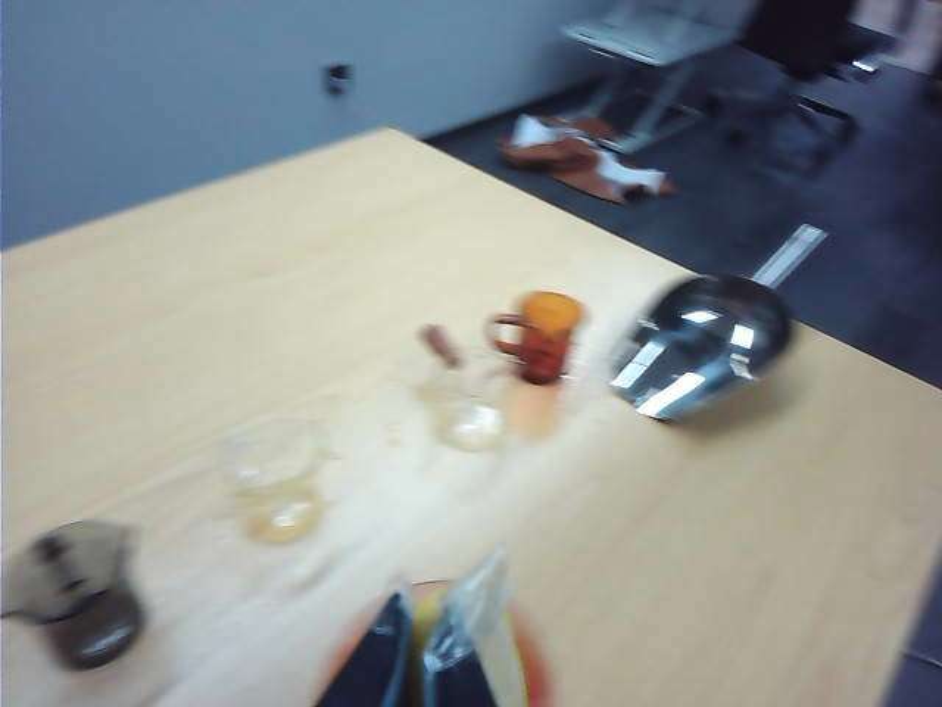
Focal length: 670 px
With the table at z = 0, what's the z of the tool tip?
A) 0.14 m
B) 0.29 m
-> B
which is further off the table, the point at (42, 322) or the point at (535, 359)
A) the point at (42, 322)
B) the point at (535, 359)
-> B
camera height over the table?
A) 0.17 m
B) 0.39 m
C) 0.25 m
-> B
